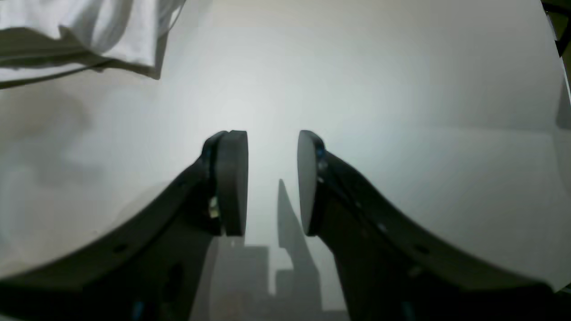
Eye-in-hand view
Query: Depth comparison between the point at [545, 114] and the point at [24, 13]: which is farther?
Result: point at [545, 114]
Query: How far do you reckon the point at [84, 171] is from the point at [448, 117] (inches)? A rough figure will do.
Result: 11
Query: Estimate how far from the lens the point at [84, 171] is. (in inches) A rough figure will do.
Result: 6
Query: Which is at less depth: the point at [59, 21] or the point at [348, 41]?
Result: point at [59, 21]
Query: In this picture, how far from the camera is the point at [316, 96] (inches)? A rough figure will do.
Result: 8
